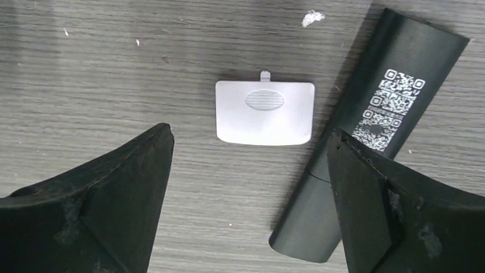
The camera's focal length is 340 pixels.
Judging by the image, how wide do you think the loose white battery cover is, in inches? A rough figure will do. 2 inches.
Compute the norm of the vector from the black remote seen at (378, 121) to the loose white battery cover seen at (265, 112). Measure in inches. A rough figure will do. 2 inches.
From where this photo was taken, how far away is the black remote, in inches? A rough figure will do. 6 inches.
